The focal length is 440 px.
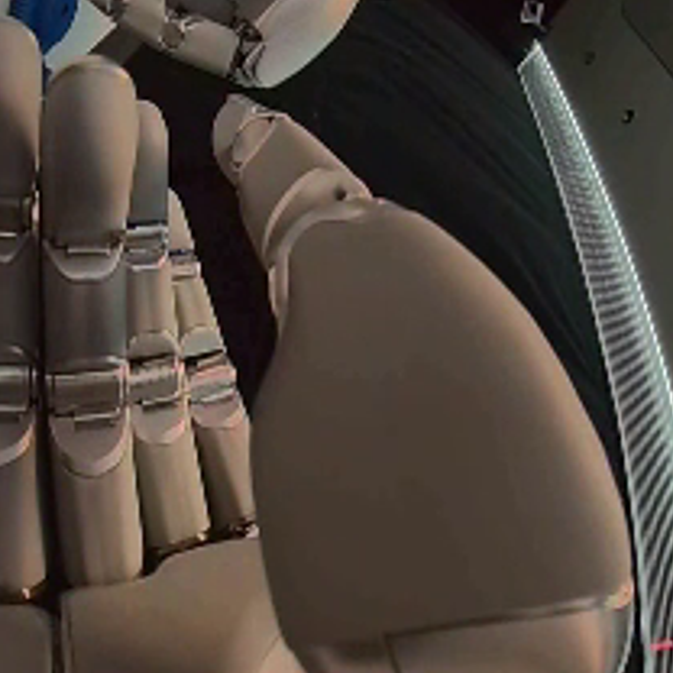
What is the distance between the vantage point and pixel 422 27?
2.045 meters

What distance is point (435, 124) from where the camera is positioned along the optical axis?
66.85 inches

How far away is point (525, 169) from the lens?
2125 millimetres

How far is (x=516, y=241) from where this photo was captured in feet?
5.736

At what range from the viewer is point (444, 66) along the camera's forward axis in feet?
6.584

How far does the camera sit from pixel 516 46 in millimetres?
2829

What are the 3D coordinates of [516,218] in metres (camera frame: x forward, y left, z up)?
(1.827, -0.805, 0.404)

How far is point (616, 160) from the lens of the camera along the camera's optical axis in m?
1.971

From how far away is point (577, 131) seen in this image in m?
2.288

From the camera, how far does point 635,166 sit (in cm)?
183.2

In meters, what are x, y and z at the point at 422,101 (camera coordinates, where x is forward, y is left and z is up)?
(1.714, -0.376, 0.782)
